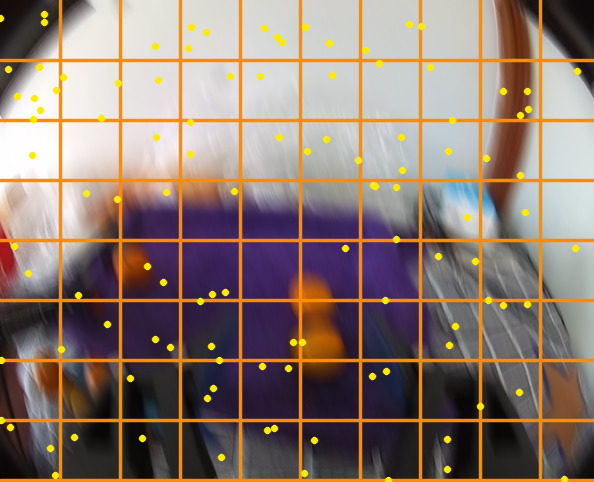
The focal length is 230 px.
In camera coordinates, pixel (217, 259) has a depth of 22.7 cm.
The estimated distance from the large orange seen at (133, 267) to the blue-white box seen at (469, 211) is 41.2 cm.
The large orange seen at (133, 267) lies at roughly 17.5 cm from the camera.
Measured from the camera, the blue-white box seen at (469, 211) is 25.5 cm away.
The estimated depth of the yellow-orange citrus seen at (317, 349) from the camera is 13.1 cm.
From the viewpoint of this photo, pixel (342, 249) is 24.0 cm away.
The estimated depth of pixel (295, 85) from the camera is 29.6 cm.
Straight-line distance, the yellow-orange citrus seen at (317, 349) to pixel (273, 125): 31.4 cm.
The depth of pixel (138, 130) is 32.1 cm.
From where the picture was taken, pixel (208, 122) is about 29.2 cm away.
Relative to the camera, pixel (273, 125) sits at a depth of 30.9 cm.
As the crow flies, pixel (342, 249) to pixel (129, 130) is 47.1 cm.
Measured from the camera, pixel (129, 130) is 31.7 cm away.
